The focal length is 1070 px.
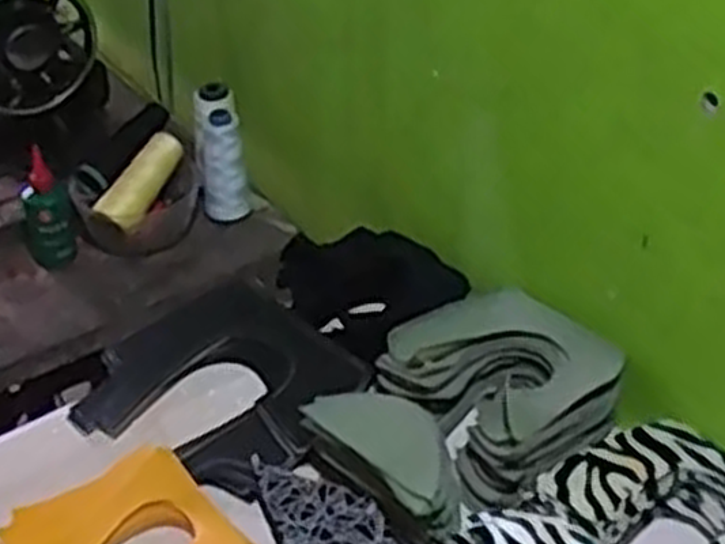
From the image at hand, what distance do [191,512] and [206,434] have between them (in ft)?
0.26

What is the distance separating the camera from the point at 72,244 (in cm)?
102.8

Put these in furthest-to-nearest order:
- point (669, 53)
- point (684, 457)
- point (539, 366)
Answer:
1. point (539, 366)
2. point (684, 457)
3. point (669, 53)

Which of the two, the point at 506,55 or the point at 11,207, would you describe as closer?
the point at 506,55

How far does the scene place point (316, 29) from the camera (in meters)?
1.01

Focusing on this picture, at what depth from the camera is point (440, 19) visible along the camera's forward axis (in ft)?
2.81

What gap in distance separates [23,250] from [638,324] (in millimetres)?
586

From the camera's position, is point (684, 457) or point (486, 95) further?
point (486, 95)

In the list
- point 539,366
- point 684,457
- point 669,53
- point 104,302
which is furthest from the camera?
point 104,302

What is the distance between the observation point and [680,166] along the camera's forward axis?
0.69 meters

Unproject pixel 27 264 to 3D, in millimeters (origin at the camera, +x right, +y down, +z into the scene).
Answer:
(-322, -7, 1022)

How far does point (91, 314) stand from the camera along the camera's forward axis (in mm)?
972

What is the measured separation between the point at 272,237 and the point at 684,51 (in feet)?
1.75

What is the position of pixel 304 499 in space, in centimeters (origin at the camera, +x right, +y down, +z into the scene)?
(-4.1, 15.7, 75.3)

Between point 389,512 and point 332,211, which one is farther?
point 332,211

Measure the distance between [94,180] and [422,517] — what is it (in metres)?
0.50

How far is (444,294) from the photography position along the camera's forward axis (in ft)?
2.95

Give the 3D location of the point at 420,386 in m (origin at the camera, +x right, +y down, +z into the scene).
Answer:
(0.044, 0.086, 0.815)

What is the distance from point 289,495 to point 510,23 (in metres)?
0.38

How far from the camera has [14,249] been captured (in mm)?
1034

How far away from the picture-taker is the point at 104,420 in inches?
32.89

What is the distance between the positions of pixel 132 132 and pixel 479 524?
1.879 feet

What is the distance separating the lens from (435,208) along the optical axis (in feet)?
3.16
